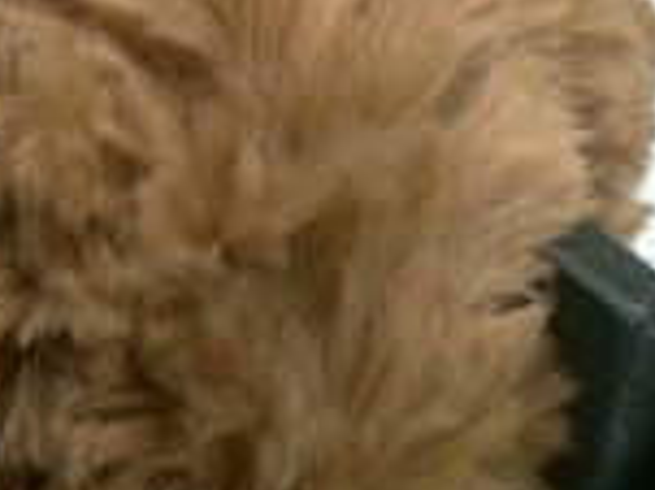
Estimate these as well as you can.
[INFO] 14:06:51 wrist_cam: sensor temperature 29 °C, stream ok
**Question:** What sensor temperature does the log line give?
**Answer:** 29 °C

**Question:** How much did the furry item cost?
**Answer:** Can't tell from the photo.

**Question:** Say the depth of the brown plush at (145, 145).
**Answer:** 2.7 inches

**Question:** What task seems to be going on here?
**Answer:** The gripper seems to be reaching for or handling a soft, furry item.

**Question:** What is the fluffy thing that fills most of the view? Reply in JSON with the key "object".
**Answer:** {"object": "furry plush"}

